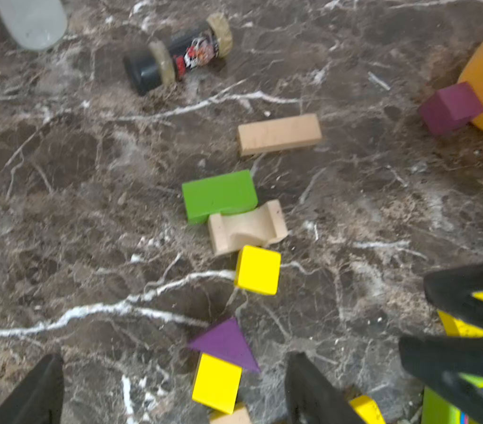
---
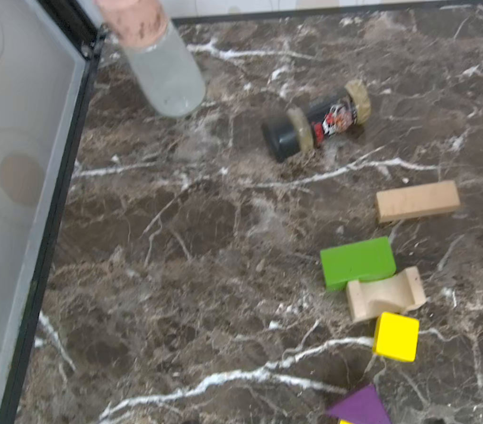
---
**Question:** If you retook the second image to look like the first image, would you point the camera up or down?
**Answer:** down

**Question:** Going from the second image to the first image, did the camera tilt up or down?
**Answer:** down

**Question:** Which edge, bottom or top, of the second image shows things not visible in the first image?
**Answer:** top

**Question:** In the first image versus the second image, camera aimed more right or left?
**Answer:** right

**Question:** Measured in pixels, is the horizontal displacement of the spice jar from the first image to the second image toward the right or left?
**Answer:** right

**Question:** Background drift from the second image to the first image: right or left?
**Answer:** left

